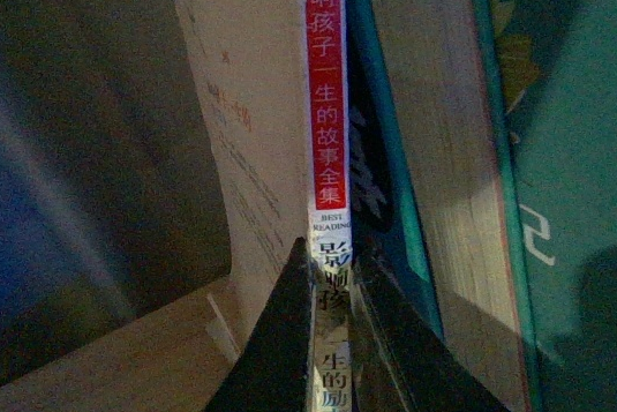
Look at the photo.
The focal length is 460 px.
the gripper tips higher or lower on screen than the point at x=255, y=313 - Higher
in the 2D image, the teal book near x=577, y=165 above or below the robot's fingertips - Above
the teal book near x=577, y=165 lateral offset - Right: 4.7 centimeters
